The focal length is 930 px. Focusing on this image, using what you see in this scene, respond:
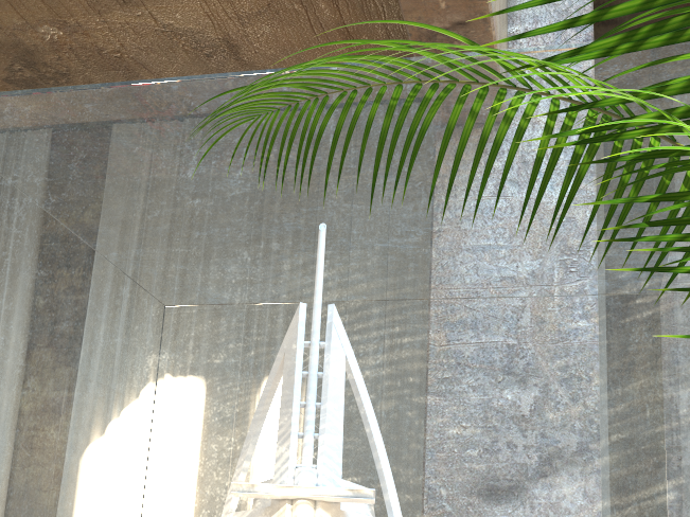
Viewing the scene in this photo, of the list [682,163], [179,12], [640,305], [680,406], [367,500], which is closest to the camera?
[682,163]

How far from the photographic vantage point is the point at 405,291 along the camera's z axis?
209 ft

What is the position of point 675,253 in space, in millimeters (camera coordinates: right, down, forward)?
(16928, -213, 47744)

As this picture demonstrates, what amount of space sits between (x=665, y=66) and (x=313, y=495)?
3652 cm

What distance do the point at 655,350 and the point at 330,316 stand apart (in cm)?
2935

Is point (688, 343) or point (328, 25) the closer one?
point (328, 25)

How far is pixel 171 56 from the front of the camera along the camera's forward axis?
16.4ft

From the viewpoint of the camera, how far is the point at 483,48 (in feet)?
1.38

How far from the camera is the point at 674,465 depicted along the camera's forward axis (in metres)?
44.5

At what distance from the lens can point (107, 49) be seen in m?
4.96

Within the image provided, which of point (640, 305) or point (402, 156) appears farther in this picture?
point (640, 305)

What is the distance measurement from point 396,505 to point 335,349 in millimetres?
6616

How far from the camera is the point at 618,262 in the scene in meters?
59.0

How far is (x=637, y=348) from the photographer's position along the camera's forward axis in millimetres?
60212

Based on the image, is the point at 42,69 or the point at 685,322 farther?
the point at 685,322

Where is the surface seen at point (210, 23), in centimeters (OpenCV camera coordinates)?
(-65, -113, 471)

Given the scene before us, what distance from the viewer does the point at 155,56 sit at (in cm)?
500

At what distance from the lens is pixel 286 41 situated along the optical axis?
4.80m

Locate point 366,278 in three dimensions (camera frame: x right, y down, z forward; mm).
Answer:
(1484, 1419, 65156)

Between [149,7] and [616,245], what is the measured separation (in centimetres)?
5686

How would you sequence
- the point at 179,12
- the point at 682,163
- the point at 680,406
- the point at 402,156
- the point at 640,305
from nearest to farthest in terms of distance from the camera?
the point at 682,163 → the point at 402,156 → the point at 179,12 → the point at 680,406 → the point at 640,305

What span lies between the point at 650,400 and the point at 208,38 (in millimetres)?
56601

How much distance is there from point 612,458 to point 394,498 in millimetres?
28315
